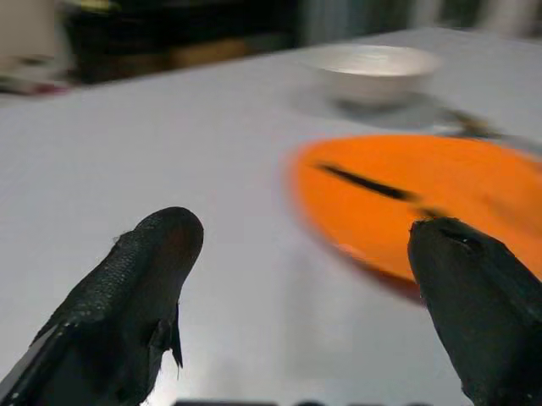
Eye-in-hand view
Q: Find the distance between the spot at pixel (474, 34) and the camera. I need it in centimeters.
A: 86.7 centimeters
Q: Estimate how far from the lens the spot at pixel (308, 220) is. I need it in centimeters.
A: 27.6 centimeters
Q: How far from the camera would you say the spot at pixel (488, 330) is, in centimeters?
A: 6.9 centimeters
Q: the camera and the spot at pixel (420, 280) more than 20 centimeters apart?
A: nope
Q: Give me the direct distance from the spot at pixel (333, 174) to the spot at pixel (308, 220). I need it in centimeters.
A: 6.2 centimeters
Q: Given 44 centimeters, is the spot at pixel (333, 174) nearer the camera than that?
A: yep
